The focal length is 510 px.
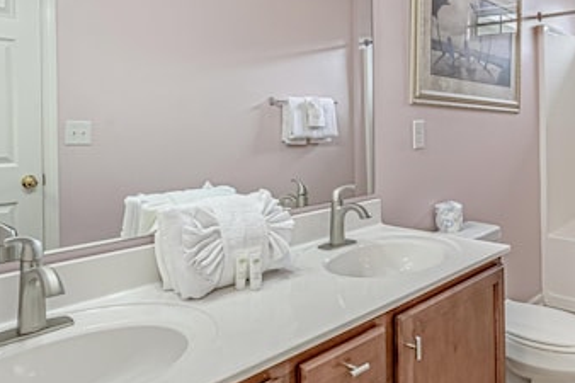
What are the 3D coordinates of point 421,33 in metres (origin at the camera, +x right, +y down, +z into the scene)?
(0.57, -0.68, 2.06)

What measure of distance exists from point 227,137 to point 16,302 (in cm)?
66

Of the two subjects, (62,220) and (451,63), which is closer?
(62,220)

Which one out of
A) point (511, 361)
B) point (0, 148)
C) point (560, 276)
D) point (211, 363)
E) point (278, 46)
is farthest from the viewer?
point (560, 276)

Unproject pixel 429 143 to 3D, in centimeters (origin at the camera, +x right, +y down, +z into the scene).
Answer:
(63, -21, 219)

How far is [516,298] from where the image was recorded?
288cm

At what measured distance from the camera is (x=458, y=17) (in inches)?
88.7

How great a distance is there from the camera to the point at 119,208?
133 centimetres

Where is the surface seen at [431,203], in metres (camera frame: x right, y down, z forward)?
(0.64, 0.05, 2.21)

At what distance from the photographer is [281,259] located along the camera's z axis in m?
1.40

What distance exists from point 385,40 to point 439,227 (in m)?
0.85

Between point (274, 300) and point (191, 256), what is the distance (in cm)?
22

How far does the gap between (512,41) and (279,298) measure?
220 centimetres

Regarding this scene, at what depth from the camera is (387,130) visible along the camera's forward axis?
1985mm

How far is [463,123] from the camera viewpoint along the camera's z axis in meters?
2.37

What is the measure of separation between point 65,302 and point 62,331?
0.43 feet

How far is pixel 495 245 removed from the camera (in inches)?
66.0

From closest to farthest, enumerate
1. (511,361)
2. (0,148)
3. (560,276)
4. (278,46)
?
1. (0,148)
2. (278,46)
3. (511,361)
4. (560,276)

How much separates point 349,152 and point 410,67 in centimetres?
50

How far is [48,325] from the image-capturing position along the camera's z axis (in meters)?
1.12

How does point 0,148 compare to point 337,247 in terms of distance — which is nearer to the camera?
point 0,148

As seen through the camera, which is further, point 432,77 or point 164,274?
point 432,77

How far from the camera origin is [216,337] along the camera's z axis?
104cm
